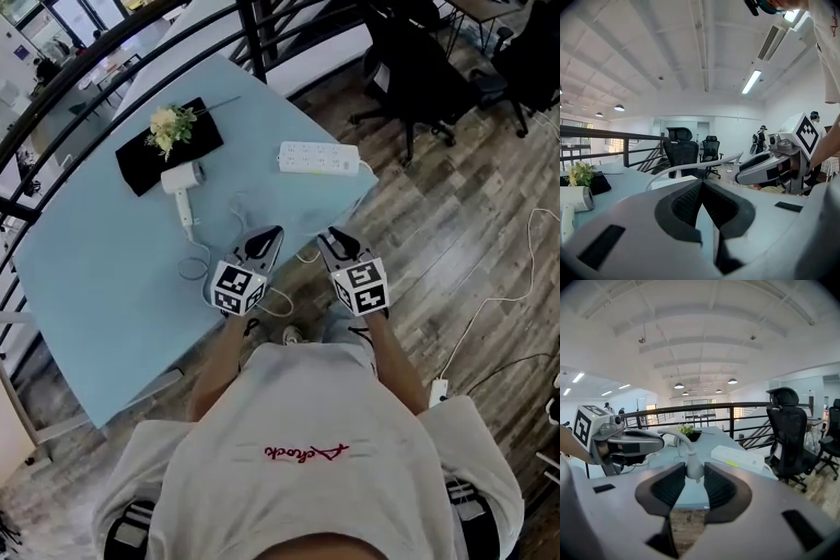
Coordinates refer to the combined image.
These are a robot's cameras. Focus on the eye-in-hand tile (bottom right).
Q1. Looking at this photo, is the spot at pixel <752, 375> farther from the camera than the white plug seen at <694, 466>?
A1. Yes.

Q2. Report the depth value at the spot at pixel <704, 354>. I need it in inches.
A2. 143.7 in.

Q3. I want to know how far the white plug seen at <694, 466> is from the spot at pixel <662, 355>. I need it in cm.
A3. 484.5 cm.

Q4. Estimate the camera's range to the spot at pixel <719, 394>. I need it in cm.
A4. 729.3 cm.

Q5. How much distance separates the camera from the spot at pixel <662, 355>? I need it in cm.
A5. 324.5 cm.

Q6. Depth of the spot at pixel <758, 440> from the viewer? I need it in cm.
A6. 282.6 cm.

